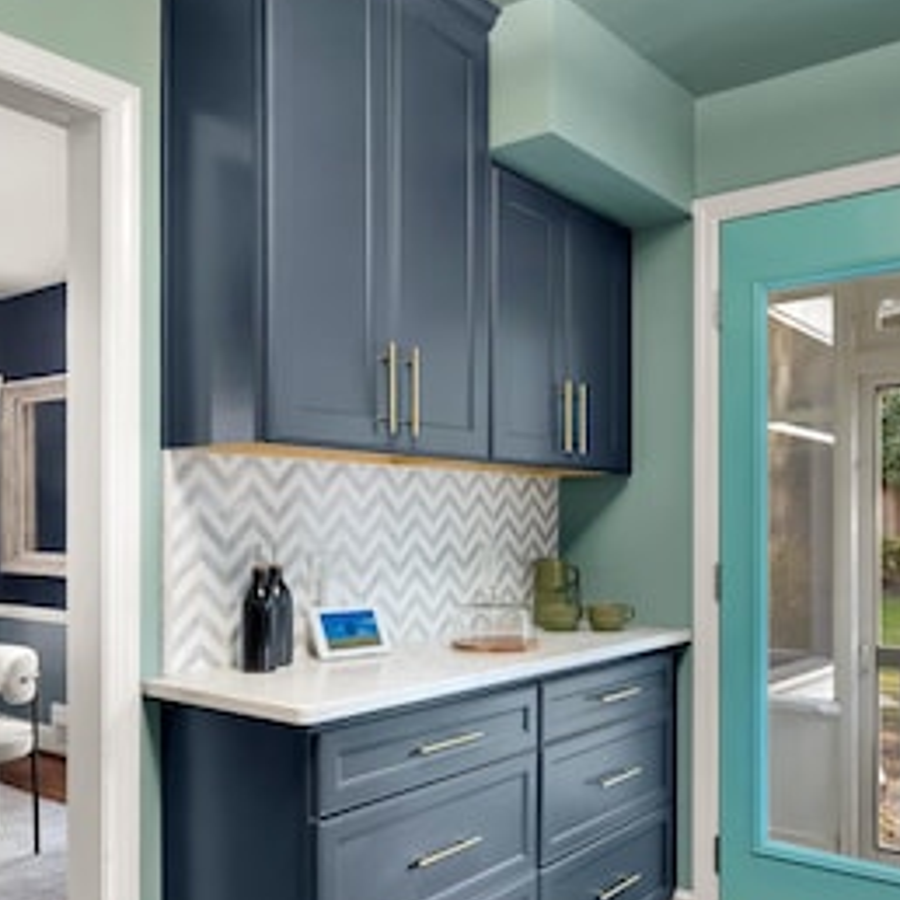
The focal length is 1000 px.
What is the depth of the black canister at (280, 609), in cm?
233.8
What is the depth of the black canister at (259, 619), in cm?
229.9
